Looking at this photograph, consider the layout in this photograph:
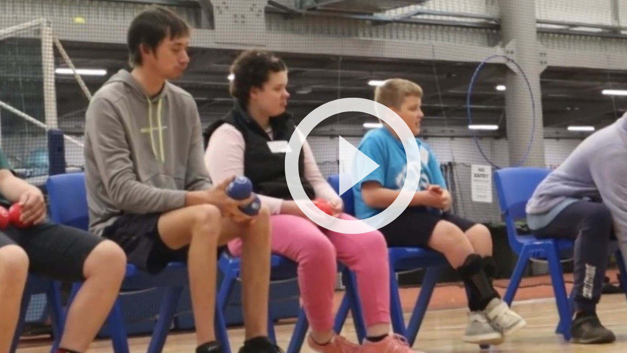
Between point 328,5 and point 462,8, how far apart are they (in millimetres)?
1919

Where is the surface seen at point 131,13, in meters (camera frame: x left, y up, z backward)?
(1.48, 1.33, -9.43)

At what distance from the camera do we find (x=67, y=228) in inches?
117

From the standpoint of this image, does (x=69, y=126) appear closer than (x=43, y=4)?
No

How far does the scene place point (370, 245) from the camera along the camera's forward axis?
138 inches

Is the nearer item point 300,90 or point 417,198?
point 417,198

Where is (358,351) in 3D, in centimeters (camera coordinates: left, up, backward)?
(-14, -54, -352)

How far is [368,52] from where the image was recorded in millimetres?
10066

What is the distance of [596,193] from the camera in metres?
4.07

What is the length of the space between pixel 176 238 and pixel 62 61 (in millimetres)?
7767

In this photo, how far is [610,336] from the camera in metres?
3.75

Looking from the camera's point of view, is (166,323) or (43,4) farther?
(43,4)

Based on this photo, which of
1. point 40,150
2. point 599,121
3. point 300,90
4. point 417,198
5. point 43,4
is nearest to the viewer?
point 417,198

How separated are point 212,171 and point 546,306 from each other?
157 inches

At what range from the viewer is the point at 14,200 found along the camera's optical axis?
3065 mm

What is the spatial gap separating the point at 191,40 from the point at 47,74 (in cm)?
181

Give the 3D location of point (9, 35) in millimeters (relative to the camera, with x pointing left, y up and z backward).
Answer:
(1903, 886, -7265)

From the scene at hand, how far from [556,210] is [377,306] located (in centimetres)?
94

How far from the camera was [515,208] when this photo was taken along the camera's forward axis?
4.41 m

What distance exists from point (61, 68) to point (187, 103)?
8074mm

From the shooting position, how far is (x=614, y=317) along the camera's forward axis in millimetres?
5274

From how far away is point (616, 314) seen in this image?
554 centimetres

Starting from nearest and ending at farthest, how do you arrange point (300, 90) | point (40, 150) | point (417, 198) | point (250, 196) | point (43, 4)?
1. point (250, 196)
2. point (417, 198)
3. point (40, 150)
4. point (43, 4)
5. point (300, 90)
